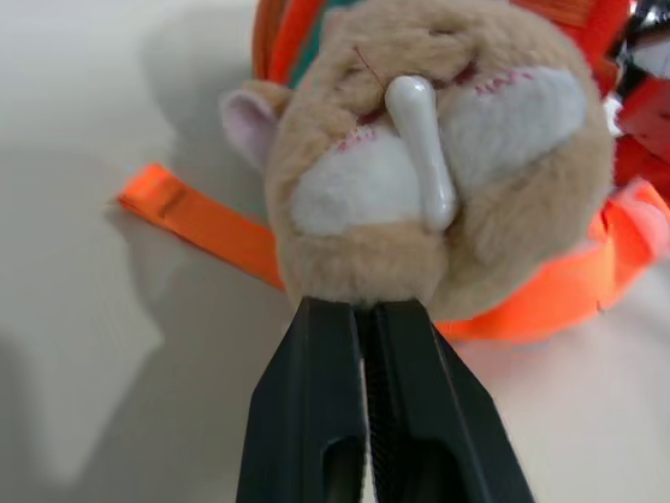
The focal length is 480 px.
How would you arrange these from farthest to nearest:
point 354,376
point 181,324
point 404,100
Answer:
point 181,324 → point 404,100 → point 354,376

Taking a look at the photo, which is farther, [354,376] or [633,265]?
[633,265]

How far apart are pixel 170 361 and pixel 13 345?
1.44 inches

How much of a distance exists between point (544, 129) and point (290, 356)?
0.209ft

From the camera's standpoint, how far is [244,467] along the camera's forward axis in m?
0.059

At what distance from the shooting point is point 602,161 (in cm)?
9.3

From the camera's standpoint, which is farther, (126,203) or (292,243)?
(126,203)

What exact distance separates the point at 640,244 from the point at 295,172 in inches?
5.96

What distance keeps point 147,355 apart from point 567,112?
0.111m

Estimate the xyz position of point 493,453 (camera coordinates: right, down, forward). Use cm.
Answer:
(2.1, 2.6, 6.1)

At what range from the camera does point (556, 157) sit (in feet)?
0.299

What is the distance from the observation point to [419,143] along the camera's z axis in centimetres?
9.3

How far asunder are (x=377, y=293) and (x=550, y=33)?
0.065 meters

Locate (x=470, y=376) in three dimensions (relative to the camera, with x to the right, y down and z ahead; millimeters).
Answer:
(20, 19, 70)

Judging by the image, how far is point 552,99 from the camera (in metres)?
0.091

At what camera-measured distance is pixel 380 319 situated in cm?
8.0

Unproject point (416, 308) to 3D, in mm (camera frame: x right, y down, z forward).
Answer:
(14, 10, 83)

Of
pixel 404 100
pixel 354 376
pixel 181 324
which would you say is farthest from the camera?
pixel 181 324

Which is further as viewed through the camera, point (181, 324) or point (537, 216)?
point (181, 324)

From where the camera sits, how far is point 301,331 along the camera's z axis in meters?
0.076

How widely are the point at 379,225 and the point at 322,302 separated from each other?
19 millimetres

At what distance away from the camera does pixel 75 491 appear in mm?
95

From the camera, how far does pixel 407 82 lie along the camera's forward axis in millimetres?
94
